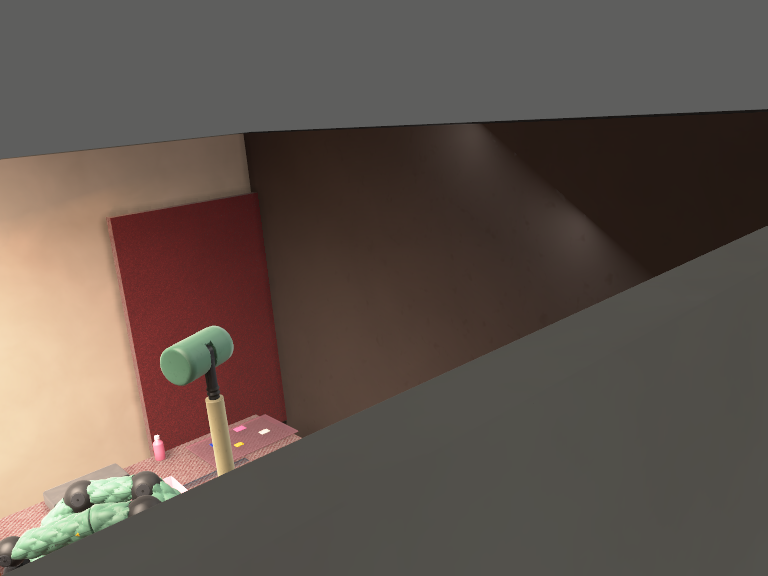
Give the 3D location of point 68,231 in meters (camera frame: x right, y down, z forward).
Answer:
(-1.615, -0.289, 3.551)

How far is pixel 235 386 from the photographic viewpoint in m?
4.267

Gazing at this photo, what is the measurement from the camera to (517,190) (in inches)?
108.14

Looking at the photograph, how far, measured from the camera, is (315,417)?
14.090ft

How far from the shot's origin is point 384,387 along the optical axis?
3698mm

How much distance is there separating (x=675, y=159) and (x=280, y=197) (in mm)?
2342

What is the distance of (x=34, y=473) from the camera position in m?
3.607

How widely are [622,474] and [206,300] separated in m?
3.878

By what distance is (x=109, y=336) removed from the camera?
3.771 meters

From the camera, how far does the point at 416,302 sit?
3.348 meters

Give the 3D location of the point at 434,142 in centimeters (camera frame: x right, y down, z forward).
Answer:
(21.9, -63.2, 301.6)

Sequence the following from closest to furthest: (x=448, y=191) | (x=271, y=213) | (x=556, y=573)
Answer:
(x=556, y=573) < (x=448, y=191) < (x=271, y=213)

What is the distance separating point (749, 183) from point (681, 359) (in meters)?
1.997

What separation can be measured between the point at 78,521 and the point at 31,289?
2.077 meters

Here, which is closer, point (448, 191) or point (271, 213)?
point (448, 191)

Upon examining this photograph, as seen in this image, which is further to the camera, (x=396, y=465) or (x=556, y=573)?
(x=556, y=573)

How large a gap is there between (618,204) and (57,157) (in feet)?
8.812

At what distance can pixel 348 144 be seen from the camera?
3.447 meters

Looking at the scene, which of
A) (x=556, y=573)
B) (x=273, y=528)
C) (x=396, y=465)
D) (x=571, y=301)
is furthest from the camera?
(x=571, y=301)

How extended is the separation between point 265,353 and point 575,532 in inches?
163.46

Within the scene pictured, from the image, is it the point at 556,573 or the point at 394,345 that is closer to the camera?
the point at 556,573

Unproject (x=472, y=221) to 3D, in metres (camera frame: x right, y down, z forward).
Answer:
(0.378, -0.284, 2.960)

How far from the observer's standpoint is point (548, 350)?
0.338 metres
